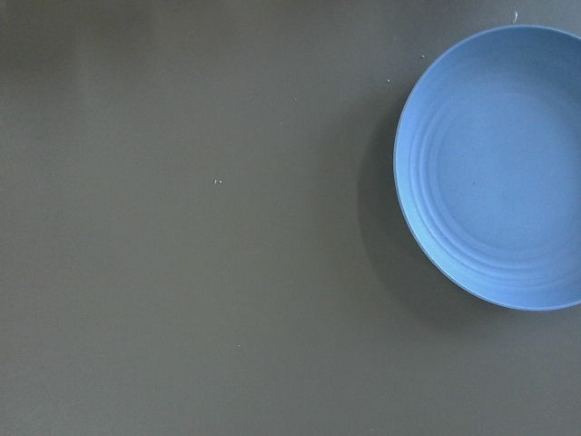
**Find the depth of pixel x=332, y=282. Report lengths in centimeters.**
34.3

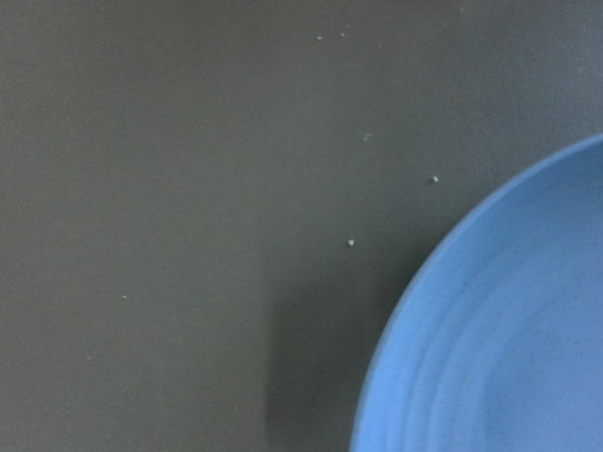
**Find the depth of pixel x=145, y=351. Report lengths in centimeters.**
17.6

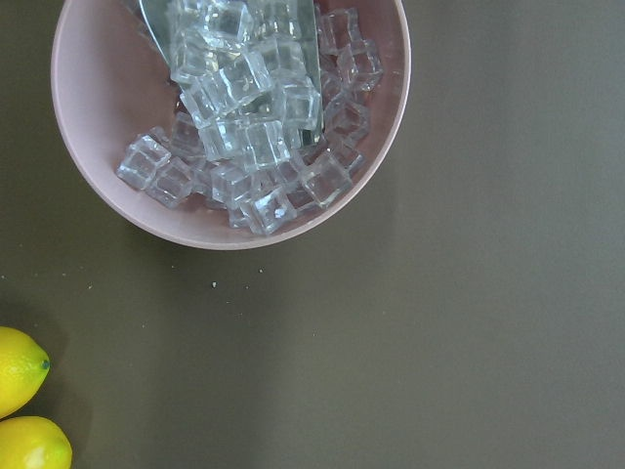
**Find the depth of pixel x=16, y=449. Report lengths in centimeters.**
31.2

